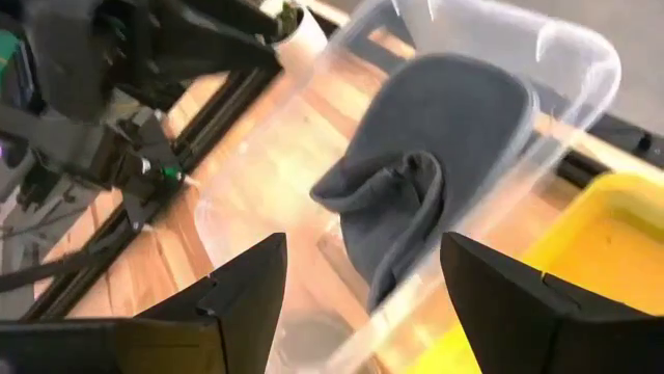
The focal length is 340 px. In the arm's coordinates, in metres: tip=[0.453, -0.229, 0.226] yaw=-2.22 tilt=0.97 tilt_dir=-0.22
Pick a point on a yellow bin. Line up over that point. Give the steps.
Yellow bin: at (598, 249)
Going straight down, the gripper lands at: (437, 288)
Error right in the image: about 0.089 m
Error up in the image: about 0.045 m
Image right, in the arm's axes = (cos(yaw), sin(yaw)) = (cos(-2.22), sin(-2.22)) = (-0.605, -0.797)
Image up, in the arm's axes = (-sin(yaw), cos(yaw)) = (0.797, -0.605)
Move = error right * image right + error up * image up = 0.089 * (-0.605, -0.797) + 0.045 * (0.797, -0.605) = (-0.018, -0.098) m
New position = tip + move = (0.453, -0.229) + (-0.018, -0.098) = (0.435, -0.327) m
Length of the move = sqrt((-0.018)^2 + (-0.098)^2) = 0.100 m
Already lined up (within 0.02 m)? 0.100 >= 0.02, so no
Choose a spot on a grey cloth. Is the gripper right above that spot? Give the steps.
Grey cloth: at (448, 114)
Going straight down, the gripper lands at: (437, 288)
Error right in the image: about 0.014 m
Error up in the image: about 0.136 m
Image right, in the arm's axes = (cos(yaw), sin(yaw)) = (cos(-2.22), sin(-2.22)) = (-0.605, -0.797)
Image up, in the arm's axes = (-sin(yaw), cos(yaw)) = (0.797, -0.605)
Move = error right * image right + error up * image up = 0.014 * (-0.605, -0.797) + 0.136 * (0.797, -0.605) = (0.100, -0.093) m
New position = tip + move = (0.453, -0.229) + (0.100, -0.093) = (0.553, -0.322) m
Length of the move = sqrt(0.100^2 + (-0.093)^2) = 0.137 m
Lined up (within 0.02 m)? 0.137 >= 0.02, so no
